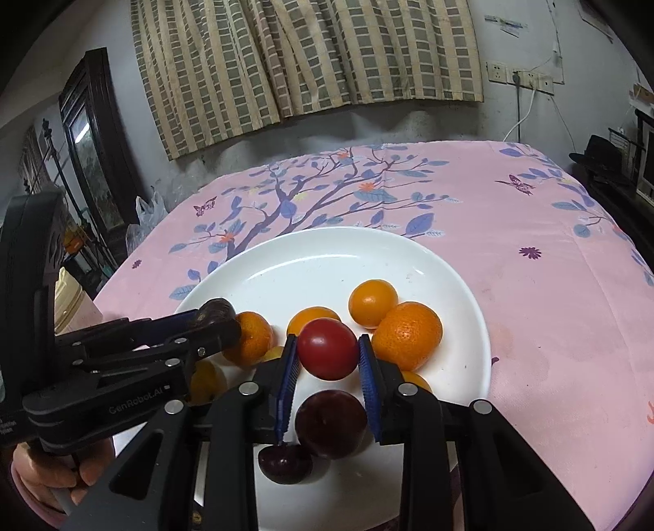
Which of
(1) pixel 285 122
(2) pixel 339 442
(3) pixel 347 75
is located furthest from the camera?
(1) pixel 285 122

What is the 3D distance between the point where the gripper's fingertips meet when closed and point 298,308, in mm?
96

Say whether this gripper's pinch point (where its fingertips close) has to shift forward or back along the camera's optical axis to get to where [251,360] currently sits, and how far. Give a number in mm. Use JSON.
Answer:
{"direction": "forward", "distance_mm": 43}

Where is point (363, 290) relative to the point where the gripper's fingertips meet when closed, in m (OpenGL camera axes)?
(0.023, 0.028, -0.047)

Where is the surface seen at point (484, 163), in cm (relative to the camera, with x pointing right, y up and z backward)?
(30.0, 22.0, -38.0)

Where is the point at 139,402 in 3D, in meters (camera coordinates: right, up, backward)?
(-0.073, -0.048, -0.068)

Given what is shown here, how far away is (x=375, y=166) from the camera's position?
43.6cm

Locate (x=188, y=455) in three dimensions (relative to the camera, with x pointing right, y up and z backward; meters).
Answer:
(-0.040, -0.051, -0.050)

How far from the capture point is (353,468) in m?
0.116

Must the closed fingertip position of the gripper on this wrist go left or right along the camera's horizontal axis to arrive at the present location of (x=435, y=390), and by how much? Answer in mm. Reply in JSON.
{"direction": "right", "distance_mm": 66}

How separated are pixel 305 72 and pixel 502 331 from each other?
0.969 metres

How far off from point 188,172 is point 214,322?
4.411 ft

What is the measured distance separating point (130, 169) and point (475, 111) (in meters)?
1.884

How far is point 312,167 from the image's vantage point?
0.496m

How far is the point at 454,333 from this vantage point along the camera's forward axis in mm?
151

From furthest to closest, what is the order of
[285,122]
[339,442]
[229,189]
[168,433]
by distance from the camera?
1. [285,122]
2. [229,189]
3. [339,442]
4. [168,433]

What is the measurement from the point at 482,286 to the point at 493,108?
98.4 cm

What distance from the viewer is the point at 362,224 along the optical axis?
1.010ft

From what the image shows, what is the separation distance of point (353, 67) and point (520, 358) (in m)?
0.944

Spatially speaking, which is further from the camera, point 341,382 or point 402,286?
point 402,286

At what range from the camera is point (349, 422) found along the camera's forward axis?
110 millimetres

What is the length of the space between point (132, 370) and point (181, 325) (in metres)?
0.081

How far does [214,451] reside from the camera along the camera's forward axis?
0.152ft

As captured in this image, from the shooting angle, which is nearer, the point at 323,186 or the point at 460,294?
the point at 460,294

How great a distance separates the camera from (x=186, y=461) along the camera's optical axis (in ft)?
0.156

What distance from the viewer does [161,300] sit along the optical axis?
0.286m
